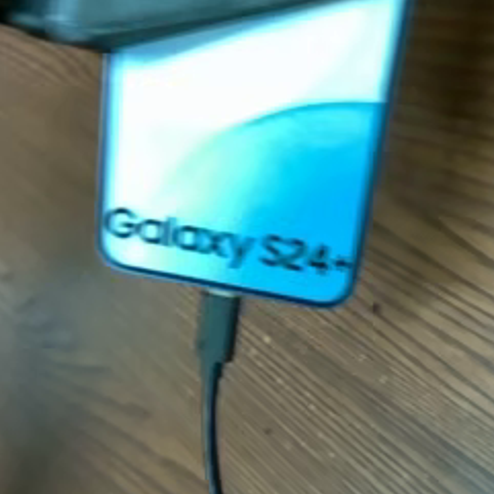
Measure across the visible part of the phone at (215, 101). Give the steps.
Physical size ≈ 7.4 cm
Edge pixels: (105, 80), (382, 135)
Size in pixels = √((382 − 105)² + (135 − 80)²) = 282 px
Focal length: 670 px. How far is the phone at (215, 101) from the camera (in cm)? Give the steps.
Distance from the camera = focal length × physical size ÷ size in pixels = 670 × 7.4 ÷ 282 = 17.6 cm
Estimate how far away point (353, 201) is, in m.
0.173
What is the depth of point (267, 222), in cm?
17.8
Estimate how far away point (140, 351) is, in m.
0.368
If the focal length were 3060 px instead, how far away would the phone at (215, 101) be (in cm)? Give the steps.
Distance from the camera = focal length × physical size ÷ size in pixels = 3060 × 7.4 ÷ 282 = 80.3 cm
